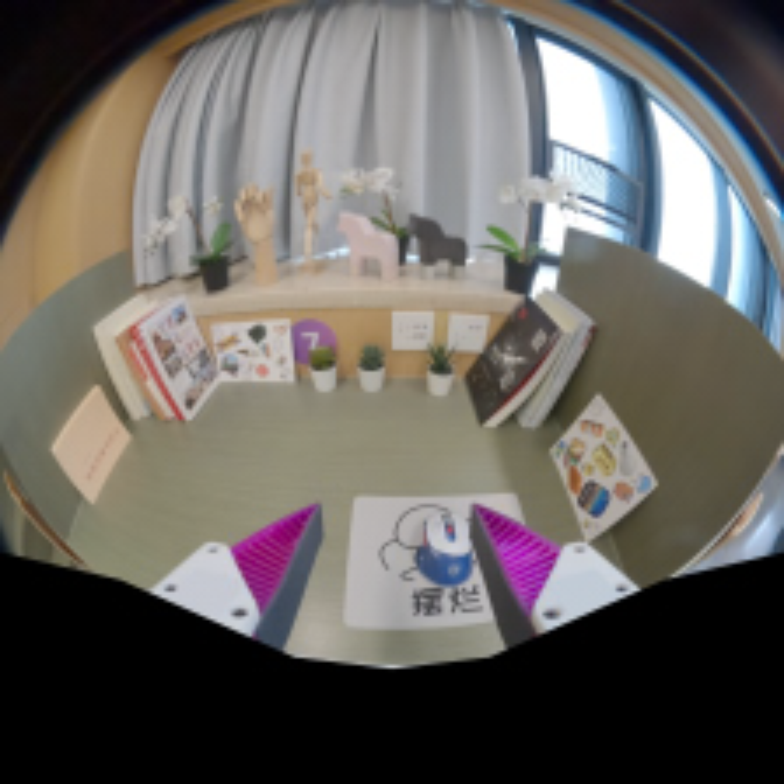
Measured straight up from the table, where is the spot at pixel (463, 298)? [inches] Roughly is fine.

8

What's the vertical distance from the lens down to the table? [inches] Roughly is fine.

16

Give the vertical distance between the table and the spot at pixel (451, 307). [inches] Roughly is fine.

7

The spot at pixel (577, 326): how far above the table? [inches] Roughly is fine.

9

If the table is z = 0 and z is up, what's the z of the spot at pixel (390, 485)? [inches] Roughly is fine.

0

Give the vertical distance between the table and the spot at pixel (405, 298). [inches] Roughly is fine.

8

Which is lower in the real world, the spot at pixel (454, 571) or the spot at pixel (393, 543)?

spot at pixel (393, 543)

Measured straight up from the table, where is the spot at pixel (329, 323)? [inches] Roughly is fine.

5

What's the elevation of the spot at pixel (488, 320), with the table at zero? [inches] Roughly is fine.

6

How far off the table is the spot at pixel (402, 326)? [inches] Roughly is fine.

5

